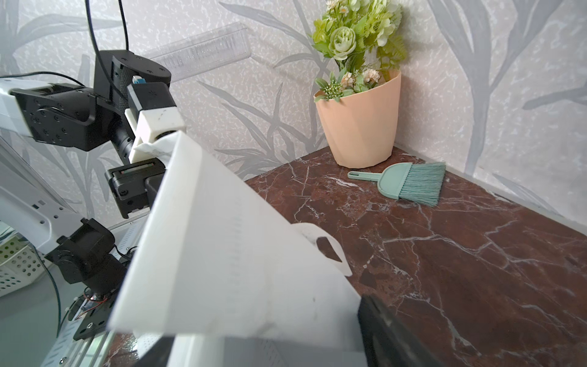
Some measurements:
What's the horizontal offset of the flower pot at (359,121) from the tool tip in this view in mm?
156 millimeters to the right
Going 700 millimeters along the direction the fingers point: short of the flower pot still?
no
